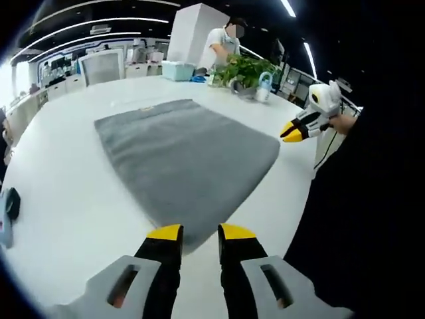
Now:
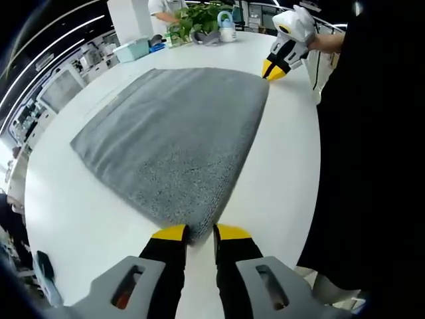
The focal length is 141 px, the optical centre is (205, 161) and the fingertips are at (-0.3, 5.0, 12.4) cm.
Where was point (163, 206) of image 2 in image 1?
[167, 215]
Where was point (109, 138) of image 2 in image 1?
[135, 139]
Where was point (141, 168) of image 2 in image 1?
[156, 178]
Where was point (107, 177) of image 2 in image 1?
[124, 170]
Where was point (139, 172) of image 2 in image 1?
[153, 180]
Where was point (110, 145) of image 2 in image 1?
[134, 145]
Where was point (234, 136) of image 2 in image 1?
[237, 186]
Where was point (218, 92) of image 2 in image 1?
[237, 146]
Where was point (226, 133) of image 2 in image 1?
[232, 181]
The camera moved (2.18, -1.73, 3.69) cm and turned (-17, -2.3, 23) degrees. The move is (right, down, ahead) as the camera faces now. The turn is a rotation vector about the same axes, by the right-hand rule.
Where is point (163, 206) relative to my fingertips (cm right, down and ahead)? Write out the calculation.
Match in image 1: (167, 215)
Lens distortion: small
Without the rotation = (167, 215) rotated by (17, 2.3, -23) degrees = (190, 180)
Disparity in x = 190 − 163 = 27 px
Pixels from centre = 190 − 205 = -15 px
Depth = (focal length × move right − pixels from centre × move ahead) / disparity = (141 × 2.18 − (-15) × 3.69) / 27 = (307.38 − (-55.35)) / 27 = 362.73 / 27 = 13.4 cm
Right of the camera ≈ -4.3 cm
Down from the camera ≈ 4.6 cm
Offset = (right, down, depth) − fingertips = (-4.3, 4.6, 13.4) − (-0.3, 5.0, 12.4) = (-4.0, -0.4, 1.0) cm
Between the fingers? maybe
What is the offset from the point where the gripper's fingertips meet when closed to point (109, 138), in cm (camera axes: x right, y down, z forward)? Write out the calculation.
Match in image 1: (135, 139)
Lens distortion: too large to triangulate
Estimated depth ≈ 20.4 cm
Right of the camera ≈ -17.0 cm
Down from the camera ≈ -4.0 cm
Offset = (right, down, depth) − fingertips = (-17.0, -4.0, 20.4) − (-0.3, 5.0, 12.4) = (-16.7, -9.0, 8.0) cm
Between the fingers? no
